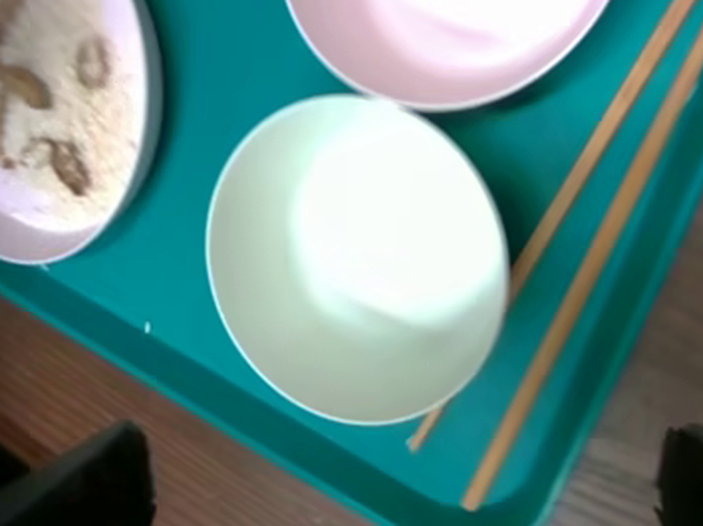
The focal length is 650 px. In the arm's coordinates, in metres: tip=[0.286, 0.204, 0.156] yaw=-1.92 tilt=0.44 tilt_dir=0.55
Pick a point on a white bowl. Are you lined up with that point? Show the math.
White bowl: pixel (356, 233)
Going straight down, the gripper lands at: (557, 248)
Error right in the picture ≈ -0.083 m
Error up in the picture ≈ 0.001 m
Picture right, in the arm's axes = (cos(yaw), sin(yaw)) = (cos(-1.92), sin(-1.92)) = (-0.342, -0.940)
Picture up, in the arm's axes = (-sin(yaw), cos(yaw)) = (0.940, -0.342)
Move = error right * picture right + error up * picture up = -0.083 * (-0.342, -0.940) + 0.001 * (0.940, -0.342) = (0.029, 0.078) m
Goal = tip + move = (0.286, 0.204) + (0.029, 0.078) = (0.315, 0.282) m
Distance to move = sqrt(0.029^2 + 0.078^2) = 0.083 m
Lined up (within 0.02 m)? 0.083 >= 0.02, so no
